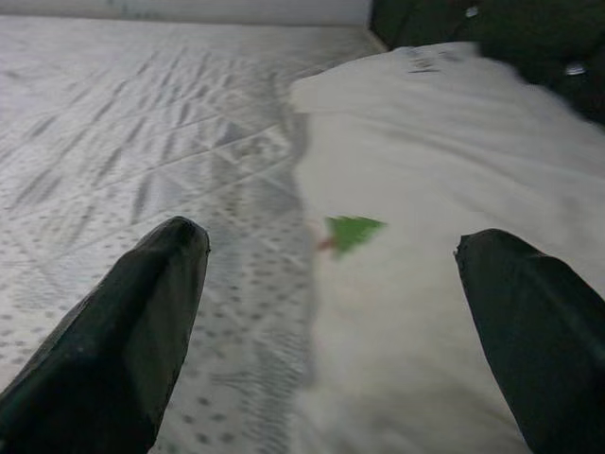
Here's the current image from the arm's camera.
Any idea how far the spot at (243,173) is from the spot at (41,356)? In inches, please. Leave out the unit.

20.5

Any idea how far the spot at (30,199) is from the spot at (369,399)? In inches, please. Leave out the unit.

18.9

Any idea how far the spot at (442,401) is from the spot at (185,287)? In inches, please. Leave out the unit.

7.5

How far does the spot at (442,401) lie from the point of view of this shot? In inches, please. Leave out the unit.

8.6

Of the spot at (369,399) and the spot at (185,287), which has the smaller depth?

spot at (185,287)

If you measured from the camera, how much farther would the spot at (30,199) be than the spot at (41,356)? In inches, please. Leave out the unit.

16.9

